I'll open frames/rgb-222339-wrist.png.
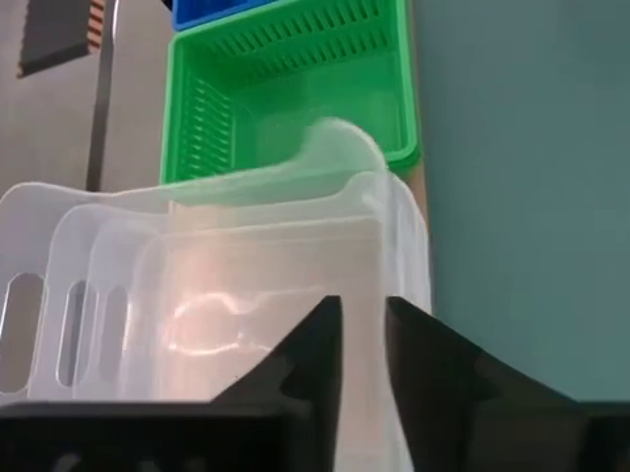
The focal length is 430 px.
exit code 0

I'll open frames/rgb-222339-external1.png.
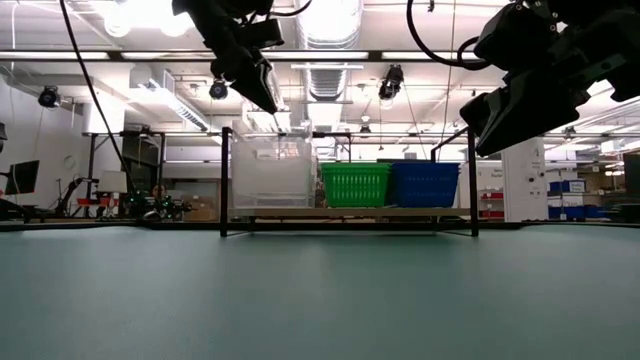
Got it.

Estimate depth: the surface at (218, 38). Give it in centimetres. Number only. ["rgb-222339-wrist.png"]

30.6

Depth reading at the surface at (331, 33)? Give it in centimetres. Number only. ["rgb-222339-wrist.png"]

30.4

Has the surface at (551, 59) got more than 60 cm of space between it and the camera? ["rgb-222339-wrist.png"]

no

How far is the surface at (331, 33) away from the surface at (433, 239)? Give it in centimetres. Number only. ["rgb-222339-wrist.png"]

16.6

